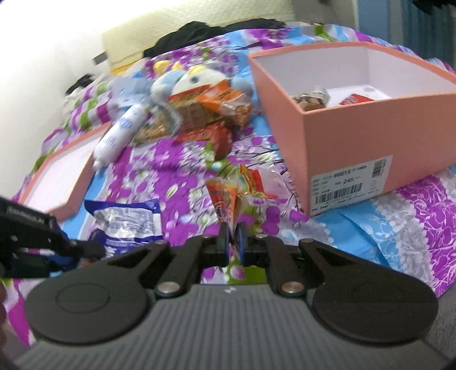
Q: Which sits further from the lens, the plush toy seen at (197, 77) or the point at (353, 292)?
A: The plush toy seen at (197, 77).
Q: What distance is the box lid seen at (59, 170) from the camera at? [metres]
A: ~0.492 metres.
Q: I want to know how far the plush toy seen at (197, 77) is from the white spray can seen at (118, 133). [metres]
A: ~0.220 metres.
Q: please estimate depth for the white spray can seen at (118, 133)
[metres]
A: ~0.434 metres.
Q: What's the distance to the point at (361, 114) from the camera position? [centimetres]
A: ~13.5 centimetres.
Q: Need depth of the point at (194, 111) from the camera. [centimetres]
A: ~40.9 centimetres.
